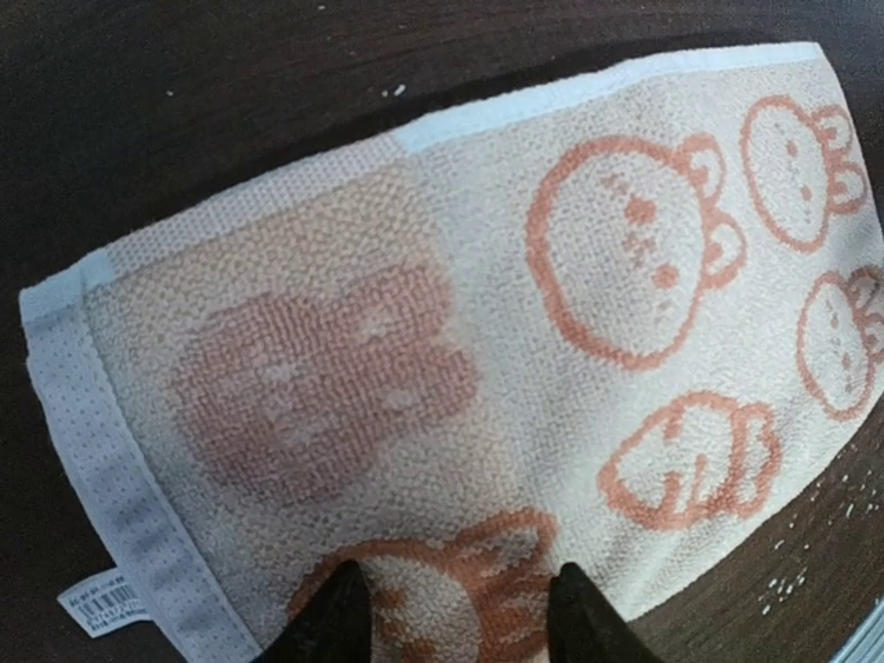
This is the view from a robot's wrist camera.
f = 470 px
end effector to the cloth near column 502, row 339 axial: 22 mm
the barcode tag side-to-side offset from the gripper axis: left 91 mm
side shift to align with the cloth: right 8 mm
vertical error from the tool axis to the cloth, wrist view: up 50 mm
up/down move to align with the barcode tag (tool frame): down 8 mm
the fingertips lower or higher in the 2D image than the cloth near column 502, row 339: lower
